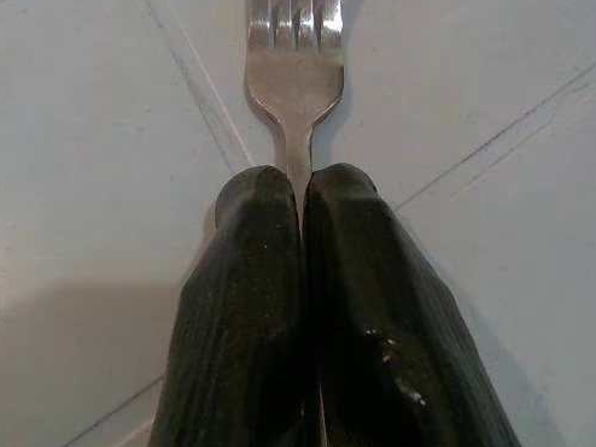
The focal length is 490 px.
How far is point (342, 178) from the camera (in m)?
0.089
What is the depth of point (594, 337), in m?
0.095
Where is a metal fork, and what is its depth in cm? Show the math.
Location: (293, 69)
Opposite edges: (246, 59), (343, 59)
Apparent span = 343 − 246 = 97 px
Actual span ≈ 2.5 cm
Depth = focal length × actual span ÷ apparent span = 490 × 2.5 ÷ 97 = 12.6 cm
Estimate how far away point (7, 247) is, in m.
0.100
